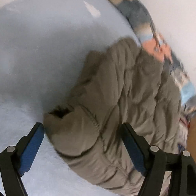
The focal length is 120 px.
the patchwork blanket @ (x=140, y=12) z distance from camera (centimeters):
51.1
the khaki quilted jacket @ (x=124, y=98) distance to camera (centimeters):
17.1
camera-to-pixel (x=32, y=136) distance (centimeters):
8.1
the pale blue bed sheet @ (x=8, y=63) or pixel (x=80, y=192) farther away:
pixel (x=80, y=192)
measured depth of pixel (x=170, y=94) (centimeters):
26.0
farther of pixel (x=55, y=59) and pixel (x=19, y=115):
pixel (x=55, y=59)
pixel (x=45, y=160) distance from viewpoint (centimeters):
14.7
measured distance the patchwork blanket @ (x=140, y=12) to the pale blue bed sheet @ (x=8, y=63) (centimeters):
67.2
